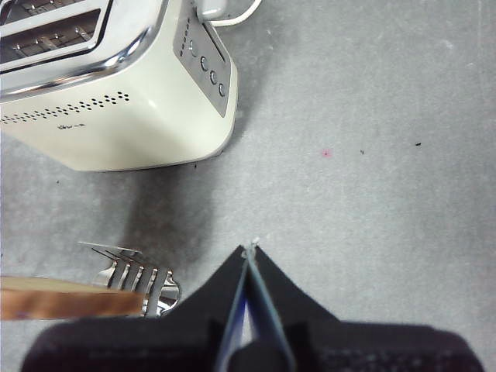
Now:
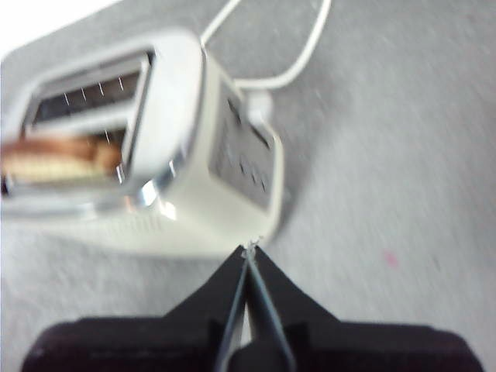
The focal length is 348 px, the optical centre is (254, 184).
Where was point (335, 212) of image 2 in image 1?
[282, 126]
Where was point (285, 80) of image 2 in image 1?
[240, 19]
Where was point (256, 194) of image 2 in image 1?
[213, 96]
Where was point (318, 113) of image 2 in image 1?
[269, 47]
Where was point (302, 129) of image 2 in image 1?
[255, 61]
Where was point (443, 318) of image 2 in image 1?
[366, 197]
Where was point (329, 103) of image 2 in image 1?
[279, 38]
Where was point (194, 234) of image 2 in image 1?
[157, 120]
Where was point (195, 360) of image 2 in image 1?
on the gripper
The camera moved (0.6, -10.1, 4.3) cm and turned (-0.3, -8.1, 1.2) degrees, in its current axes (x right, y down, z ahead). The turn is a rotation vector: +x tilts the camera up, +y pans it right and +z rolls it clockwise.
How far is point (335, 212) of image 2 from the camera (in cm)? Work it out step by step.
Same point in image 1: (282, 126)
Lens distortion: small
Without the rotation = (282, 126) rotated by (0.3, 8.1, -1.2) degrees = (331, 122)
Shift in y = 122 - 212 = -90 px
Pixels from centre = 122 - 184 = -62 px
Depth = (focal length × move down - pixels from centre × move ahead) / shift = (348 × (-10.1) - (-62) × 4.3) / (-90) = (-3514.8 - (-266.6)) / (-90) = -3248.2 / (-90) = 36.1 cm
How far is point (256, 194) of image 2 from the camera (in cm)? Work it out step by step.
Same point in image 1: (213, 96)
Lens distortion: small
Without the rotation = (213, 96) rotated by (0.3, 8.1, -1.2) degrees = (261, 95)
Shift in y = 95 - 194 = -99 px
Pixels from centre = 95 - 184 = -89 px
Depth = (focal length × move down - pixels from centre × move ahead) / shift = (348 × (-10.1) - (-89) × 4.3) / (-99) = (-3514.8 - (-382.7)) / (-99) = -3132.1 / (-99) = 31.6 cm
